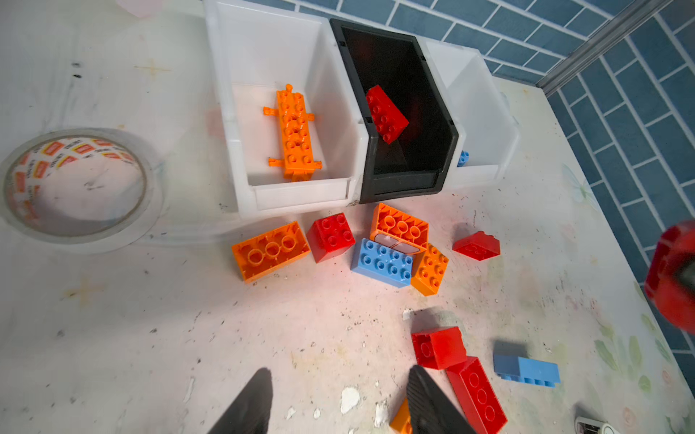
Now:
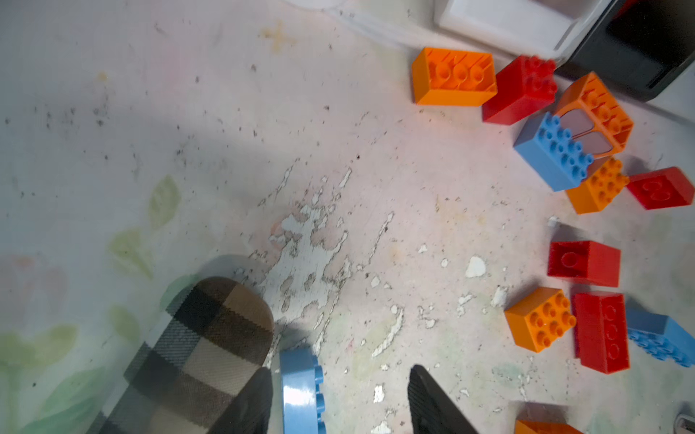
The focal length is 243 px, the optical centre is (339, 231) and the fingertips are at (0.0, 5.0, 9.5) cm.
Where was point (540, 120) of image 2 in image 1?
[360, 247]
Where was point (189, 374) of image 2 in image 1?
out of view
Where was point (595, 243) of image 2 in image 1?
[435, 333]
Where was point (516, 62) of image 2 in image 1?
[314, 226]
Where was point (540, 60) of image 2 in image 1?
[331, 220]
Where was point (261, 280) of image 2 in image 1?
out of view
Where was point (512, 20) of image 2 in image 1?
[300, 198]
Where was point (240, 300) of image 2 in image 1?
out of view
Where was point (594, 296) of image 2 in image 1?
[455, 372]
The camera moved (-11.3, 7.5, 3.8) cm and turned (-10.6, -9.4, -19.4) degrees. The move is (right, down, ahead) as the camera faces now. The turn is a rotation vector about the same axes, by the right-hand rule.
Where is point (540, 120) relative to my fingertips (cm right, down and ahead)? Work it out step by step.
In image 1: (360, 247)
Lens distortion: small
Corrected for the turn = (360, 247) rotated by (10.6, 9.4, 19.4) degrees = (401, 216)
Shift in x = 401 − 540 = -139 px
Pixels from centre = 401 − 339 = 62 px
Depth = (focal length × move right − pixels from centre × move ahead) ÷ shift = (243 × (-11.3) − 62 × 3.8) ÷ (-139) = (-2745.9 − 235.6) ÷ (-139) = -2981.5 ÷ (-139) = 21.4 cm
Right of the camera ≈ 17.7 cm
Down from the camera ≈ -9.3 cm
Offset = (right, down, depth) − fingertips = (17.7, -9.3, 21.4) − (0.0, 5.0, 9.5) = (17.7, -14.3, 11.9) cm
Between the fingers? no
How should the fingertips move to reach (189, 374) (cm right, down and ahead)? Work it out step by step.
In image 1: out of view, so can't triangulate
Depth by eye ≈ 12.2 cm
Right of the camera ≈ -7.5 cm
Down from the camera ≈ 6.7 cm
Offset = (right, down, depth) − fingertips = (-7.5, 6.7, 12.2) − (0.0, 5.0, 9.5) = (-7.5, 1.7, 2.7) cm
Between the fingers? no
